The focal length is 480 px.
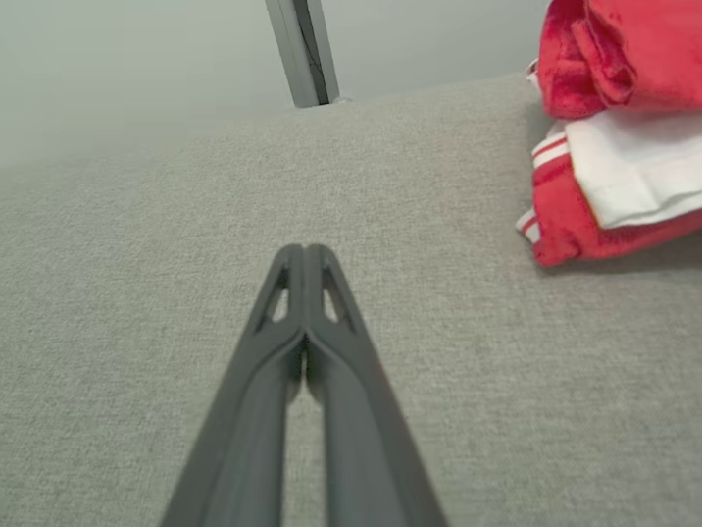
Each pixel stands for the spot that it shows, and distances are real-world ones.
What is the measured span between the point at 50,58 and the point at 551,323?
30.81 inches

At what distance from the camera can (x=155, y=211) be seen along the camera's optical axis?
0.304m

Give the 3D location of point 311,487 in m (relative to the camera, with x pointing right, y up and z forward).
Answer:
(-0.013, -0.072, 0.160)

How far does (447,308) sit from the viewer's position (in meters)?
0.200

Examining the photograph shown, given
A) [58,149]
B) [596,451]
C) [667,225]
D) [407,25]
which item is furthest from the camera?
[58,149]

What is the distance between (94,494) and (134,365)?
0.176ft

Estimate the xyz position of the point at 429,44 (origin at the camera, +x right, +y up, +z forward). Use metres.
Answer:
(0.108, 0.300, 0.652)

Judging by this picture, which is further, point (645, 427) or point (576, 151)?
point (576, 151)

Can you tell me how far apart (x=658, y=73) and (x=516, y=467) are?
141 millimetres

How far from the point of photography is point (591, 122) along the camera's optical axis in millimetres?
205

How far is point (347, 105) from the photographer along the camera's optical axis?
15.72 inches

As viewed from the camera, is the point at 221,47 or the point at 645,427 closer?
the point at 645,427

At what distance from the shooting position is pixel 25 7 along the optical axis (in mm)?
619

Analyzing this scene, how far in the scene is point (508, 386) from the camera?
0.172 meters

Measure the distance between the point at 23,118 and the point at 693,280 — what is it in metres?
0.887

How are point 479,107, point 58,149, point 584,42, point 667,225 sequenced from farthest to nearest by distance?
point 58,149
point 479,107
point 584,42
point 667,225

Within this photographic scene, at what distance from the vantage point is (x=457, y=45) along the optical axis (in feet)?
2.136

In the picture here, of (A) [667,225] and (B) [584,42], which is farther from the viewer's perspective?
(B) [584,42]

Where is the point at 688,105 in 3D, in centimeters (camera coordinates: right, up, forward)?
(11.6, 5.4, 16.9)

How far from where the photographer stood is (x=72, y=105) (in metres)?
0.712

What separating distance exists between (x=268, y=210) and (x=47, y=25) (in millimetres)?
613

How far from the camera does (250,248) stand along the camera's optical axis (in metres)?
0.253

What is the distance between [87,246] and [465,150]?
0.238 metres
